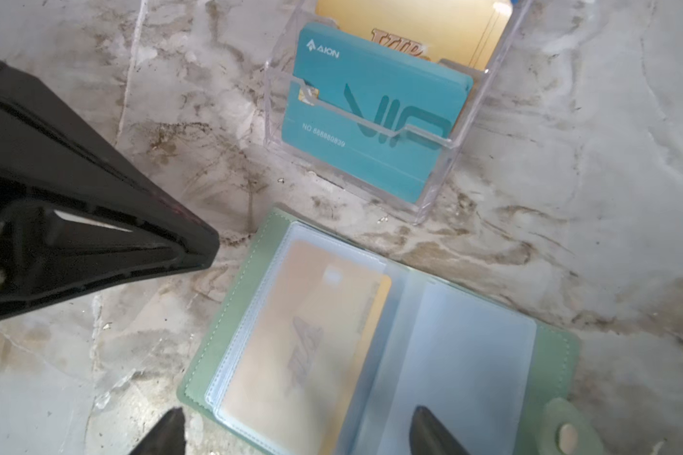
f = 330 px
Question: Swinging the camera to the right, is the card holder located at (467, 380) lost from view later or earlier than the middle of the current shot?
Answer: later

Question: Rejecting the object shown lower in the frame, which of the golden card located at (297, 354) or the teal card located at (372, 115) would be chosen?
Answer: the teal card

